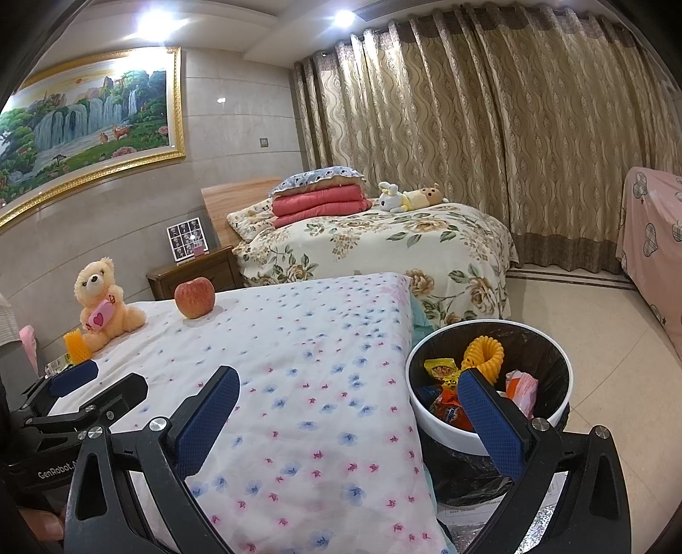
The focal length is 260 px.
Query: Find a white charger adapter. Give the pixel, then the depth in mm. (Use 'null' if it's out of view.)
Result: null
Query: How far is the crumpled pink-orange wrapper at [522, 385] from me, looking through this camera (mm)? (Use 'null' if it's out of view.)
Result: about 246 millimeters
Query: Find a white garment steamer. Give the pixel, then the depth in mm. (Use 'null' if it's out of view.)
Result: null
